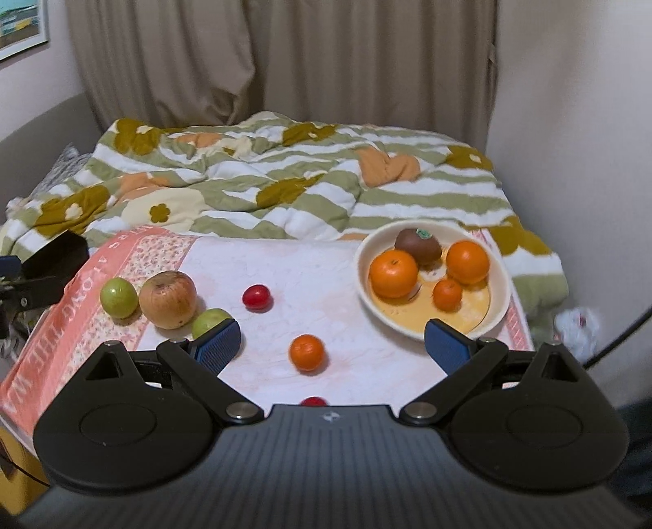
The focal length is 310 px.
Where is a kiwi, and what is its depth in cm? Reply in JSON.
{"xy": [419, 243], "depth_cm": 37.8}
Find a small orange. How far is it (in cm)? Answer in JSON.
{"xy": [395, 269], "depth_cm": 33.9}
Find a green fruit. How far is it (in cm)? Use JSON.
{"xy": [118, 296], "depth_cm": 31.8}
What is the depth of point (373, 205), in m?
0.852
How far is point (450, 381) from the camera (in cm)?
6.8
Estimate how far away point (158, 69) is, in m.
1.115
